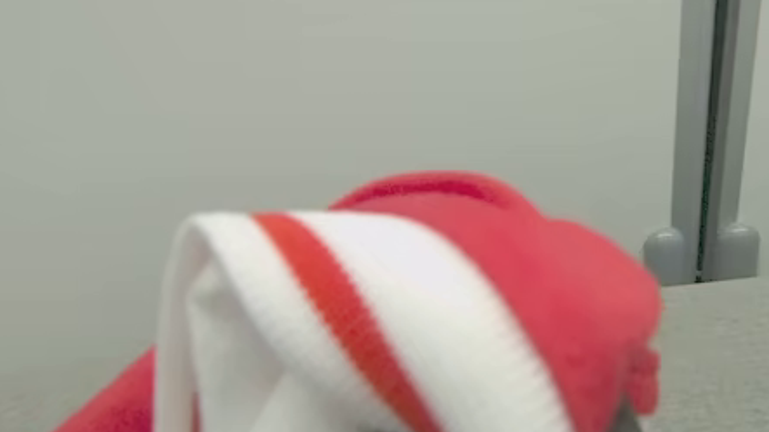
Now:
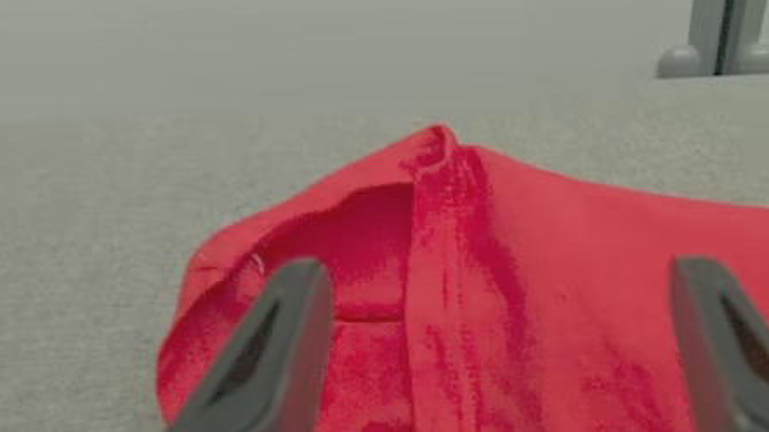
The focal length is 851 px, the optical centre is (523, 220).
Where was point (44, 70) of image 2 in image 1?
[54, 284]
